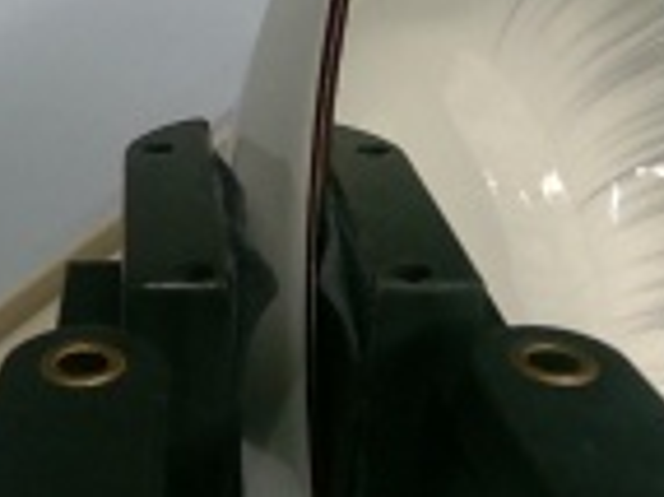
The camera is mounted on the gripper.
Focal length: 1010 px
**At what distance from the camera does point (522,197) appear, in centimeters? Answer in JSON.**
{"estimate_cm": 21.1}

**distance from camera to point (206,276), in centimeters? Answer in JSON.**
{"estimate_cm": 8.7}

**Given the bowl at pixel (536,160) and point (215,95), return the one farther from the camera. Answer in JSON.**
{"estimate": "point (215,95)"}

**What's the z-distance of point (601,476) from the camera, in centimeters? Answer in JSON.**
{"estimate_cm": 6.8}

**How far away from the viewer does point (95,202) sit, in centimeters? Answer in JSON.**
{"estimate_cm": 27.7}

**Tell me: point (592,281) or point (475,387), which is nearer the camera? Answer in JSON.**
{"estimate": "point (475,387)"}

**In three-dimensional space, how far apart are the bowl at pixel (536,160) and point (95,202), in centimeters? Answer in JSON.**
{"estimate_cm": 12.5}

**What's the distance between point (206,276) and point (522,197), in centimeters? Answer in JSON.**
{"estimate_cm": 13.3}

